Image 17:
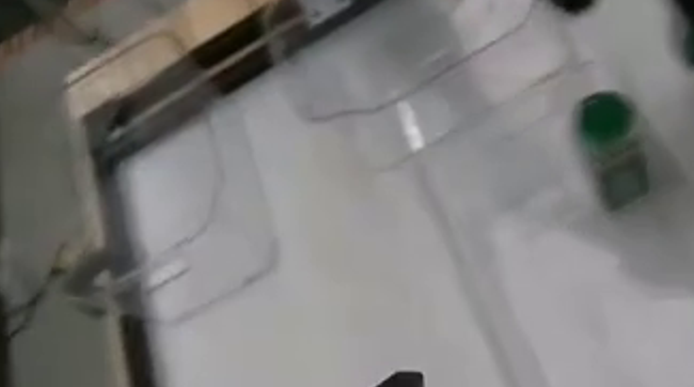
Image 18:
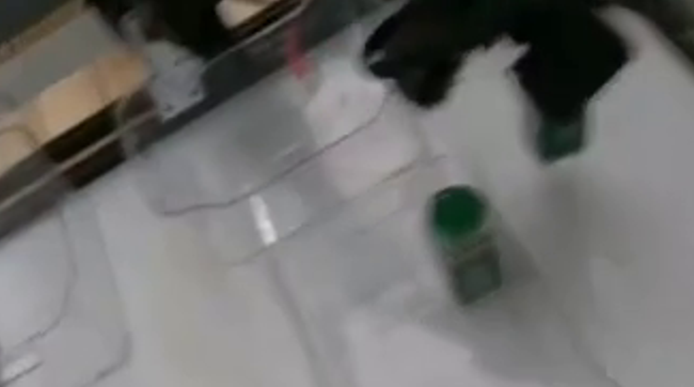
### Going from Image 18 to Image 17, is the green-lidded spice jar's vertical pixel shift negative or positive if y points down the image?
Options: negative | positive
negative

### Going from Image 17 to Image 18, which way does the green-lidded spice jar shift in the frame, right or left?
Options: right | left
left

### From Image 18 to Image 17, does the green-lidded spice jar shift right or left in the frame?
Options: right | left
right

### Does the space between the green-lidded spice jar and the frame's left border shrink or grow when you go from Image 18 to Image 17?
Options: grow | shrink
grow

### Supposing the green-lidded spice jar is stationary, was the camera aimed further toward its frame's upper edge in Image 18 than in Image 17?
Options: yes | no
yes

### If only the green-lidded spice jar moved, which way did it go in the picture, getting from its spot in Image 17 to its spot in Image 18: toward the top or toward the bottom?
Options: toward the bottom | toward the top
toward the bottom

